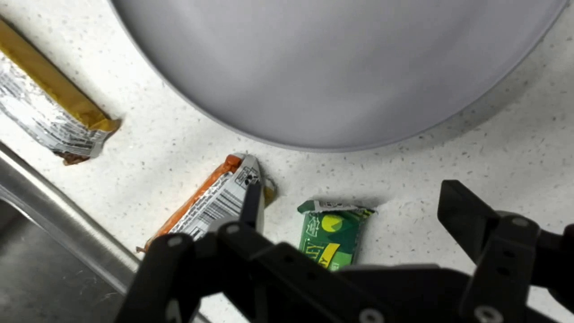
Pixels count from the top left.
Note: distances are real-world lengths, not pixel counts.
Input: Next, the distance between pixel (x=496, y=289) and pixel (x=126, y=114).
Output: Around 23.5 centimeters
Input: I'd like the distance from the camera to the green-wrapped bar @ (x=332, y=233).
Output: Around 23.4 centimeters
Input: depth of pixel (x=126, y=114)
Output: Around 23.3 centimeters
Input: Distance of pixel (x=20, y=208) from camera < 20 centimeters? Reply YES or NO.
Output: NO
Input: In the actual world, the green-wrapped bar @ (x=332, y=233) is how far from pixel (x=393, y=48)?
Output: Around 12.9 centimeters
